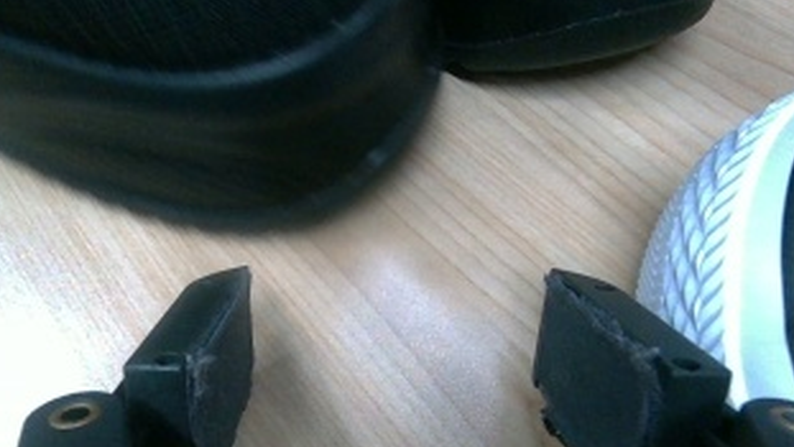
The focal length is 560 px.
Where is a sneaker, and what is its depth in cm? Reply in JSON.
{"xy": [213, 103], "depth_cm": 9.9}
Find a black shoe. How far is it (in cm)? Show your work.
Location: (519, 26)
Endpoints: (442, 26), (688, 26)
Apparent size = 688 - 442 = 246 px
True size ≈ 6.0 cm
Depth = focal length · true size / apparent size = 560 · 6.0 / 246 = 13.7 cm
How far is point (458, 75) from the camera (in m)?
0.152
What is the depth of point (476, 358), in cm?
11.1
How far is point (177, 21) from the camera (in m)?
0.092
